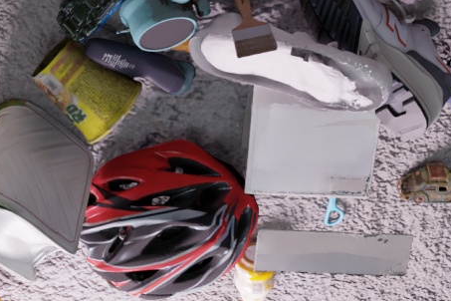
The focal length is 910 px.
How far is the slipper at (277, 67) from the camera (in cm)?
105.3
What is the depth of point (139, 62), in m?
1.085
